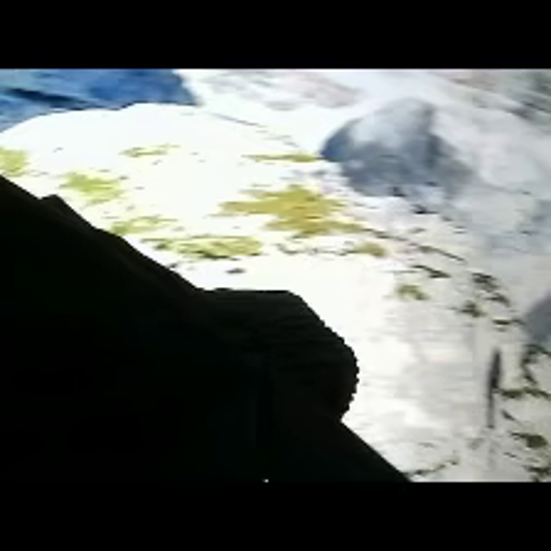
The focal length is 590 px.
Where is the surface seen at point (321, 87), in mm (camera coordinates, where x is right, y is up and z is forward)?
(41, 127, 379)

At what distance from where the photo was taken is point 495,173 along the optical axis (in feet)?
1.32

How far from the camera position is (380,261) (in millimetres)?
386

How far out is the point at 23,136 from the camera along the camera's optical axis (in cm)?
34.6

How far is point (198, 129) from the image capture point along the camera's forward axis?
36.4cm

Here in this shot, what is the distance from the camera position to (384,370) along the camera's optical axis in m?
0.39

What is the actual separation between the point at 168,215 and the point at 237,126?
0.233 feet

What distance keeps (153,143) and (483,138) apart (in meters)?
0.22

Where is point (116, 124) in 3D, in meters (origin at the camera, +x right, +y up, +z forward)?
(-0.084, 0.097, 0.356)

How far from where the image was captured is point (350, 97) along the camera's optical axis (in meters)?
0.38

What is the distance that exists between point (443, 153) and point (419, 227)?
5.3 cm

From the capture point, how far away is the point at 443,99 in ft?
1.30

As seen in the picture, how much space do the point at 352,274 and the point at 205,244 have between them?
0.10 metres

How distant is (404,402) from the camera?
386 mm

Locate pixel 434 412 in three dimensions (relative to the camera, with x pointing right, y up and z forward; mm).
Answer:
(117, -84, 389)

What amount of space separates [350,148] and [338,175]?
20mm

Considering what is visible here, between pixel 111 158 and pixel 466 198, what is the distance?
23.2 centimetres

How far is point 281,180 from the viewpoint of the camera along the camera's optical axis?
0.37m
